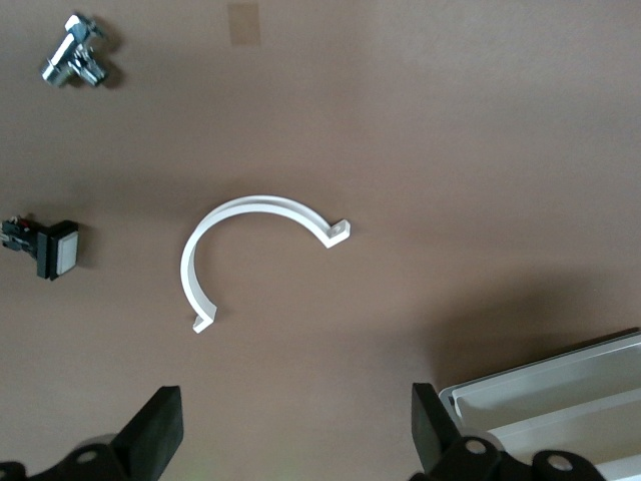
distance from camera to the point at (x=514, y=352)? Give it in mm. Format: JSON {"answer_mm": 478}
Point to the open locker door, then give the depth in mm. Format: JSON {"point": null, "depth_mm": null}
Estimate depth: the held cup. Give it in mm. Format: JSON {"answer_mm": null}
